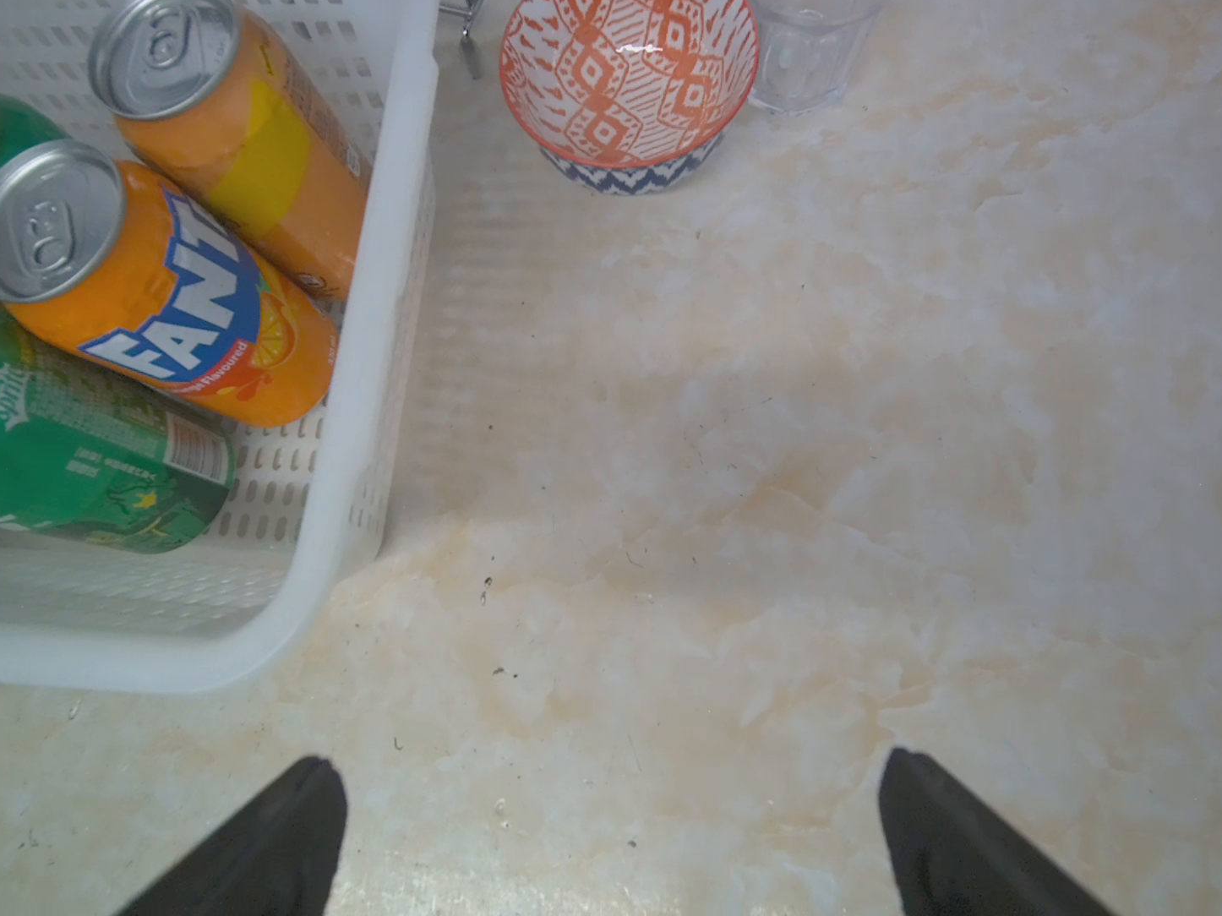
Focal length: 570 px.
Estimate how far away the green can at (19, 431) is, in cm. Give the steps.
Actual size: about 6.1 cm
Edge pixels: (2, 527), (37, 340)
Size in pixels = sqrt((37 - 2)^2 + (527 - 340)^2) = 190 px
Distance from the camera = focal length * actual size / size in pixels = 570 * 6.1 / 190 = 18.3 cm
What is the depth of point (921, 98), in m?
0.296
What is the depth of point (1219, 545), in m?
0.234
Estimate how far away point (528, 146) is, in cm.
30.9
